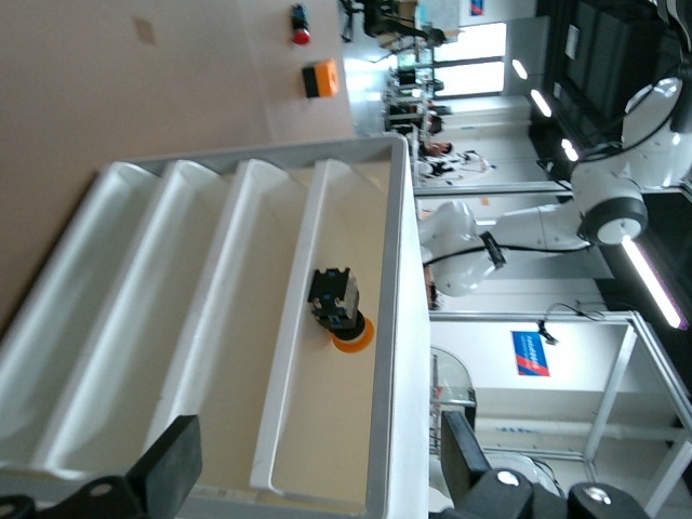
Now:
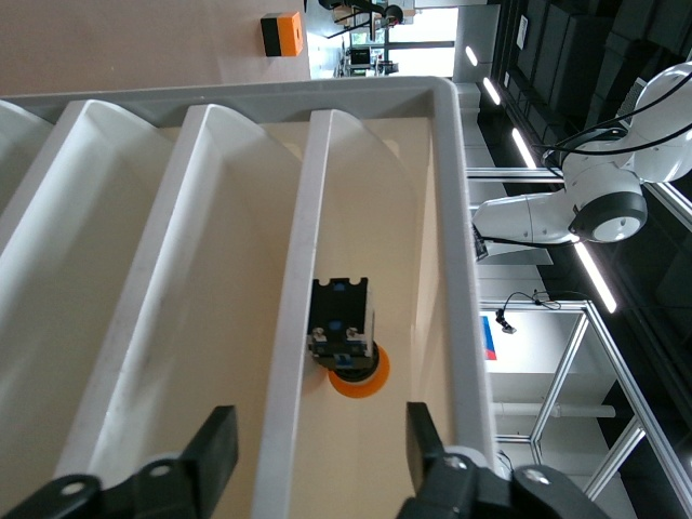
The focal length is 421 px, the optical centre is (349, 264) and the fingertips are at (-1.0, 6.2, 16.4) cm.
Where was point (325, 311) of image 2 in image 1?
[321, 288]
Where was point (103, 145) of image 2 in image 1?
[188, 189]
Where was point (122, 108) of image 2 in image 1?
[199, 164]
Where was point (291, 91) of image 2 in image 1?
[304, 148]
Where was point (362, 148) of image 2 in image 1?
[353, 183]
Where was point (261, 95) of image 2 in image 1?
[285, 152]
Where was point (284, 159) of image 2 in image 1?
[302, 192]
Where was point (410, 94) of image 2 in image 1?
[378, 148]
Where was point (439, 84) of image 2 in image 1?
[395, 141]
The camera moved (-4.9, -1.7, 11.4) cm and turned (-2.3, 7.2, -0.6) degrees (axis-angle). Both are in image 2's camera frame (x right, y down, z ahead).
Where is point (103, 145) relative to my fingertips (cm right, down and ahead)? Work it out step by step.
In image 1: (188, 189)
Lens distortion: small, but the shift is too small to rely on once the turn is undone
Depth ≈ 24.0 cm
Right of the camera ≈ -14.2 cm
Down from the camera ≈ -6.9 cm
Offset = (right, down, depth) − fingertips = (-14.2, -6.9, 24.0) − (-1.0, 6.2, 16.4) = (-13.2, -13.1, 7.6) cm
Between the fingers? no
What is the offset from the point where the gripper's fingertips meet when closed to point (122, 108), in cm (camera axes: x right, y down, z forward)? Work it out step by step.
In image 1: (199, 164)
Lens distortion: small
With the camera's turn undone = (199, 164) rotated by (2.3, -7.2, 0.6) degrees = (135, 138)
Disparity in y = 138 − 108 = 30 px
Pixels from centre = 138 − 264 = -126 px
Depth = (focal length × move down − pixels from centre × move ahead) ÷ disparity = (421 × (-1.7) − (-126) × 11.4) ÷ 30 = (-715.7 − (-1436.4)) ÷ 30 = 720.7 ÷ 30 = 24.0 cm
Right of the camera = (x − centre x) × depth ÷ focal length = (122 − 349) × 24.0 ÷ 421 = -12.9 cm
Down from the camera = (y − centre y) × depth ÷ focal length = (108 − 264) × 24.0 ÷ 421 = -8.9 cm
Offset = (right, down, depth) − fingertips = (-12.9, -8.9, 24.0) − (-1.0, 6.2, 16.4) = (-11.9, -15.1, 7.6) cm
Between the fingers? no
